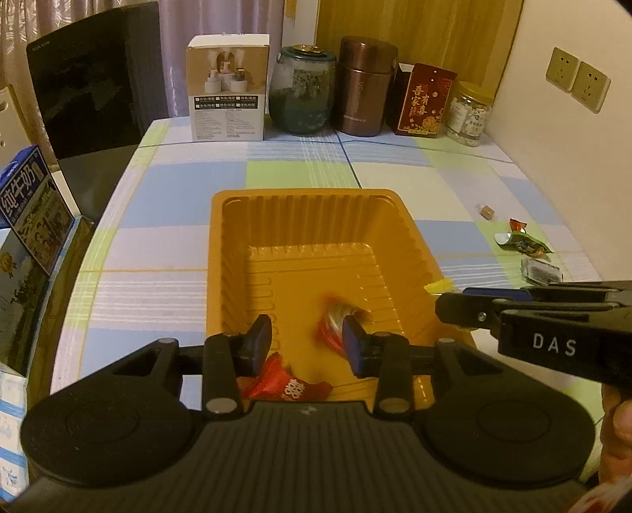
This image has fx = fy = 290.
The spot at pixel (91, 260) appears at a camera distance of 299 mm.
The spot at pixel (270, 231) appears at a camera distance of 333 mm.
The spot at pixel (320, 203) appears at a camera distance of 326 mm.
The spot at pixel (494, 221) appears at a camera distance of 423 mm.
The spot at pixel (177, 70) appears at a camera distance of 1137 mm.
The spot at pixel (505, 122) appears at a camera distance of 597 mm.
